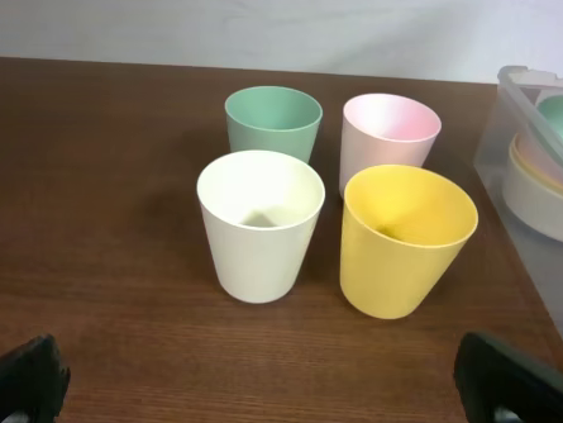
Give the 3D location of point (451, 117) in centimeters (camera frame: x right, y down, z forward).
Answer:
(21.0, -11.7, 51.8)

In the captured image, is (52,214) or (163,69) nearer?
(52,214)

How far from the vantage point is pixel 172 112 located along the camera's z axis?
491 mm

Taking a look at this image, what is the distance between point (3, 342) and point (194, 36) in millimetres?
462

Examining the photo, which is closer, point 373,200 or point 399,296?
point 399,296

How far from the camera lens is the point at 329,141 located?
460 mm

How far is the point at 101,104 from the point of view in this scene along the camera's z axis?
495 mm

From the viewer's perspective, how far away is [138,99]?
509 mm

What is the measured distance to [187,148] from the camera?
430 mm

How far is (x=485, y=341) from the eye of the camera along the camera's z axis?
0.288ft

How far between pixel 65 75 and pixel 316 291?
1.568ft

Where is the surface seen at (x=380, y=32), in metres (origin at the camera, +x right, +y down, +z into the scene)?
(0.134, -0.244, 0.563)

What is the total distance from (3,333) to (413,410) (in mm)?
259

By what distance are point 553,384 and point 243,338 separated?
216mm

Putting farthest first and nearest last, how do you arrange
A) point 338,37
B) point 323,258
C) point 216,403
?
point 338,37 > point 323,258 > point 216,403

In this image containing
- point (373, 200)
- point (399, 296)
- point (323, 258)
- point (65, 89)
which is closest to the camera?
point (399, 296)

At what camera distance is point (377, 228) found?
11.95 inches

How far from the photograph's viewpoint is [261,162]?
0.282 metres

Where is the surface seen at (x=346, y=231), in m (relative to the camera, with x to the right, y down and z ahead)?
(0.040, 0.012, 0.257)

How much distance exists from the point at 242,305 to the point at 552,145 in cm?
24.7

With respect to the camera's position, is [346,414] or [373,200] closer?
[346,414]

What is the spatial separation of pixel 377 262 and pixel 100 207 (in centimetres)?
24.5

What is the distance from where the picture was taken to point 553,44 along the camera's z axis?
0.567 metres
